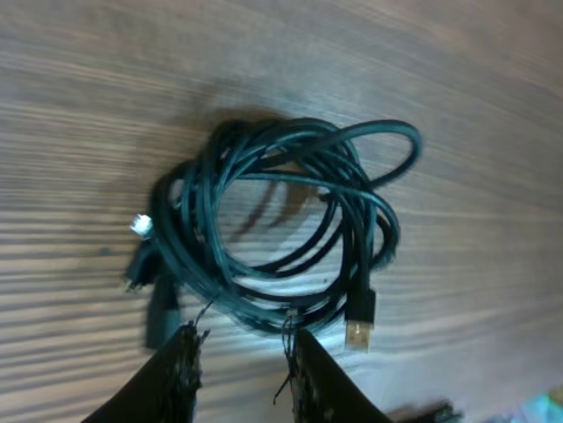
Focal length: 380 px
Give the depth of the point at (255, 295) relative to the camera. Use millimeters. 203 mm or so.
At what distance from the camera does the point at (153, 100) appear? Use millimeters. Close to 180 mm.
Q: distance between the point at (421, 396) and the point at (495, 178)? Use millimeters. ~234 mm
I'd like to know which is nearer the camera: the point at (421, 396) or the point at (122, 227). The point at (122, 227) is the nearer one.
